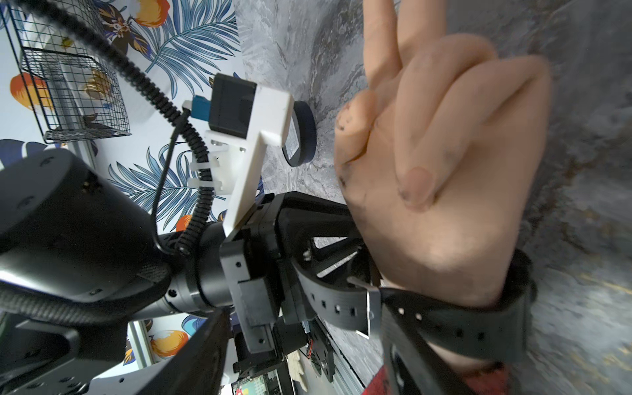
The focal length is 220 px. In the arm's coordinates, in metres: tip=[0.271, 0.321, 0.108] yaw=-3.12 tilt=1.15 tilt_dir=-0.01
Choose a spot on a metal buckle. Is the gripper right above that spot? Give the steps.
Metal buckle: at (370, 307)
Spot straight below the gripper: (341, 305)
Error right in the picture ≈ 0.008 m
Error up in the picture ≈ 0.003 m
Picture right, in the arm's axes = (cos(yaw), sin(yaw)) = (cos(-3.12), sin(-3.12)) = (-1.000, -0.022)
Picture up, in the arm's axes = (-sin(yaw), cos(yaw)) = (0.022, -1.000)
Move = error right × picture right + error up × picture up = 0.008 × (-1.000, -0.022) + 0.003 × (0.022, -1.000) = (-0.008, -0.003) m
Target = tip + move = (0.271, 0.321) + (-0.008, -0.003) = (0.263, 0.318) m
Length of the move = √((-0.008)² + (-0.003)²) = 0.009 m
Lined up (within 0.02 m)? 0.009 < 0.02, so yes
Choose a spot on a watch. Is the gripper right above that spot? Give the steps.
Watch: at (479, 328)
Spot straight below the gripper: (341, 305)
Error right in the picture ≈ 0.035 m
Error up in the picture ≈ 0.011 m, ignoring height (the point only appears below the landing spot because of the viewpoint)
Picture right, in the arm's axes = (cos(yaw), sin(yaw)) = (cos(-3.12), sin(-3.12)) = (-1.000, -0.022)
Picture up, in the arm's axes = (-sin(yaw), cos(yaw)) = (0.022, -1.000)
Move = error right × picture right + error up × picture up = 0.035 × (-1.000, -0.022) + 0.011 × (0.022, -1.000) = (-0.035, -0.012) m
Target = tip + move = (0.271, 0.321) + (-0.035, -0.012) = (0.236, 0.309) m
Length of the move = √((-0.035)² + (-0.012)²) = 0.037 m
Lined up (within 0.02 m)? 0.037 ≥ 0.02, so no
